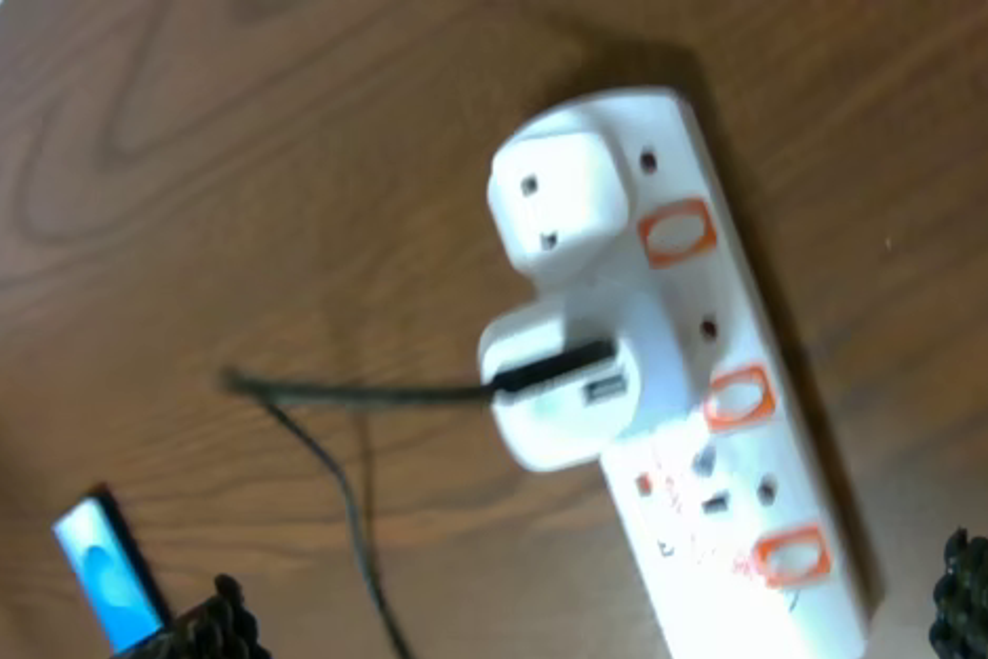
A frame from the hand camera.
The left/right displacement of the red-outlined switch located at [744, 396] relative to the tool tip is 5 centimeters to the right.
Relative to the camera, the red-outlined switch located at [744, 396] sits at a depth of 21 centimeters.
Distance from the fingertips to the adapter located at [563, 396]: 11 centimeters.
